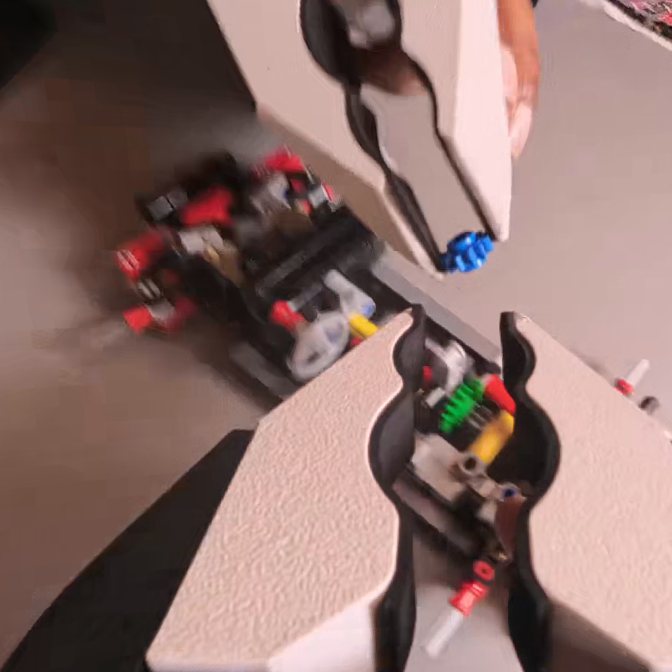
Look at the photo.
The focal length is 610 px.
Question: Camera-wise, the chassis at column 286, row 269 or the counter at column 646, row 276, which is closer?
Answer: The chassis

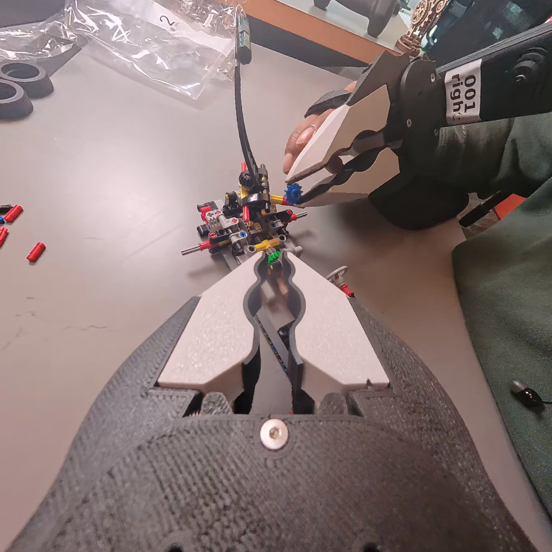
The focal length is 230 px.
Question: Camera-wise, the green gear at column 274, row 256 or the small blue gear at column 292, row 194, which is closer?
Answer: The small blue gear

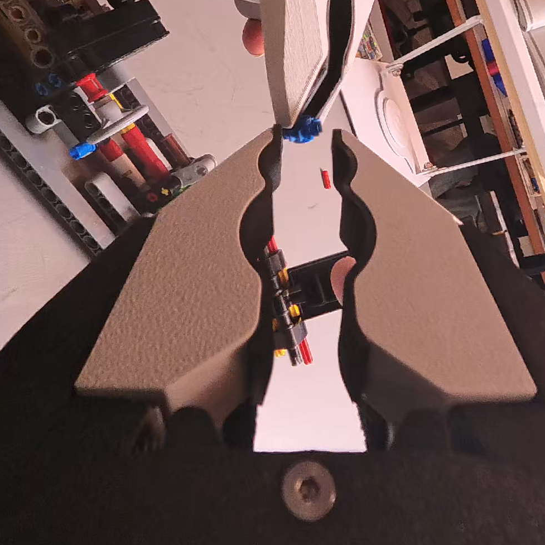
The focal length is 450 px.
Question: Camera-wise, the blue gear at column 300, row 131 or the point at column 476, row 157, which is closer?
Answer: The blue gear at column 300, row 131

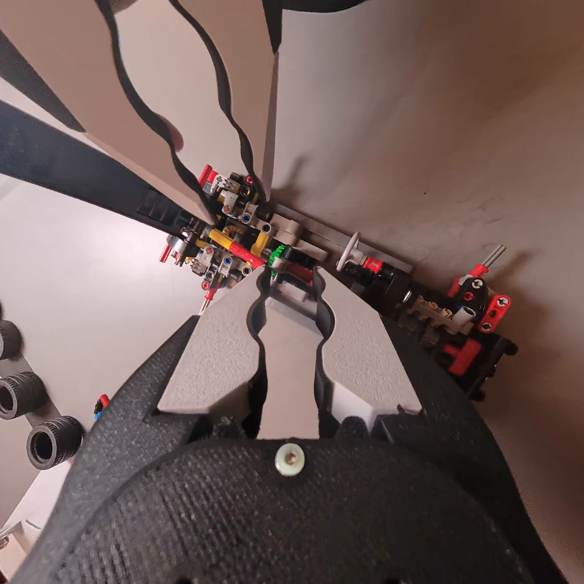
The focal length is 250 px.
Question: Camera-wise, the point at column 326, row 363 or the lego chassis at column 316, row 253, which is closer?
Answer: The point at column 326, row 363

